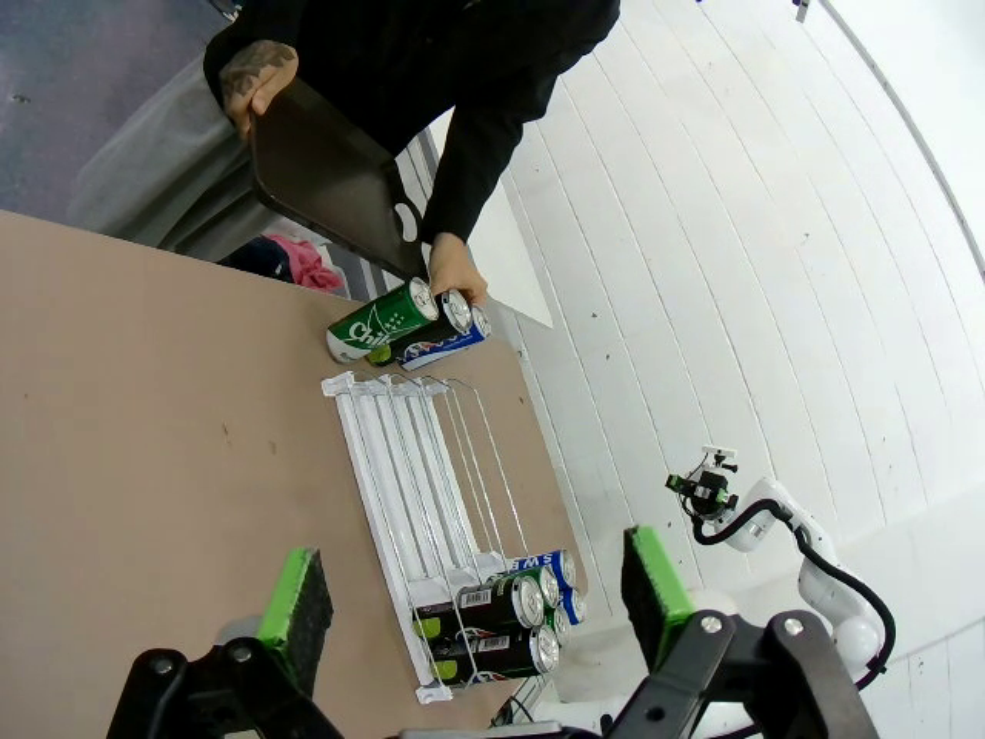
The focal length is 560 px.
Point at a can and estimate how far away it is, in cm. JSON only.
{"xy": [408, 307], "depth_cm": 58.1}
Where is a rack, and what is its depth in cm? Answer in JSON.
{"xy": [408, 430], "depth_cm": 71.5}
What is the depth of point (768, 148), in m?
1.94
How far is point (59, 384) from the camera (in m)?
0.31
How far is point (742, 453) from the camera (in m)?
1.91
